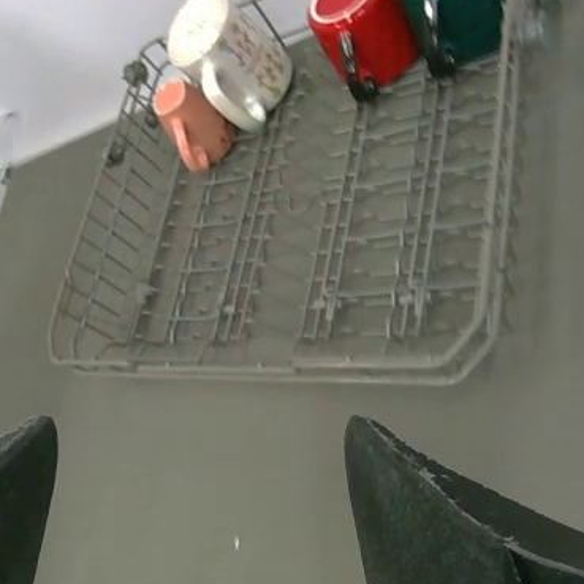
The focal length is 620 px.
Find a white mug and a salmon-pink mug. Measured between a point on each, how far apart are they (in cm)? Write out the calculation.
White mug: pixel (238, 64), depth ≈ 65.3 cm
Salmon-pink mug: pixel (203, 135), depth ≈ 70.0 cm
Difference across the image ≈ 7.1 cm
Depth difference = 70.0 − 65.3 = 4.7 cm
Distance = √(difference across the image² + depth difference²) = √(7.1² + 4.7²) = 8.5 cm
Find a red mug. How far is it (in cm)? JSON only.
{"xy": [361, 29], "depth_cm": 57.5}
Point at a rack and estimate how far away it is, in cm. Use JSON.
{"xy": [339, 254], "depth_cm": 58.6}
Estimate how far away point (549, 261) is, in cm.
47.3
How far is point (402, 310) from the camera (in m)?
0.526
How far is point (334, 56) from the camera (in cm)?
61.7
